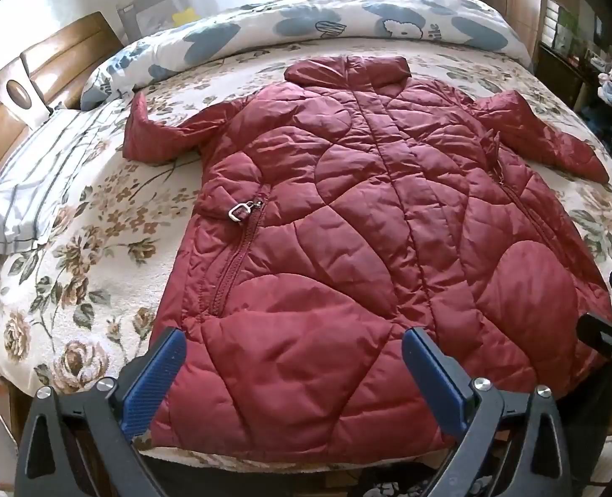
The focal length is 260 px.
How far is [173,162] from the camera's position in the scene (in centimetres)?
41.3

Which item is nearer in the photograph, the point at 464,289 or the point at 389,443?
the point at 389,443

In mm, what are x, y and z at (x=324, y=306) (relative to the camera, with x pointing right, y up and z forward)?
(15, -47, 205)

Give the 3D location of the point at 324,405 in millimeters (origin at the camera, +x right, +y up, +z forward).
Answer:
(14, -110, 158)

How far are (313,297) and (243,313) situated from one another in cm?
5.9

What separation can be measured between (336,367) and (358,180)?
195 millimetres

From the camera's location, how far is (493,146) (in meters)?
0.271

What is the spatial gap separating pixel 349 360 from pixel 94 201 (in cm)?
55.8

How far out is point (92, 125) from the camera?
22.43 inches

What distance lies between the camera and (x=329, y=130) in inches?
12.73

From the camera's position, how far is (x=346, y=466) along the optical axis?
0.582ft

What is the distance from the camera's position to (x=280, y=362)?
175mm

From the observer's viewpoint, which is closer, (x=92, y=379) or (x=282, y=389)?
(x=282, y=389)

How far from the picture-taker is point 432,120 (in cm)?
33.0

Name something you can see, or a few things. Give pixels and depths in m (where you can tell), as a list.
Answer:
- wooden headboard (20, 105)
- floral cover (75, 282): 0.300 m
- striped pillow (41, 181)
- dark red quilted puffer jacket (347, 231): 0.239 m

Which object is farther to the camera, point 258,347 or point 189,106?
point 189,106

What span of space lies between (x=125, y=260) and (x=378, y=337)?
0.342m

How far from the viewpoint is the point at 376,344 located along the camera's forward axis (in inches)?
7.06
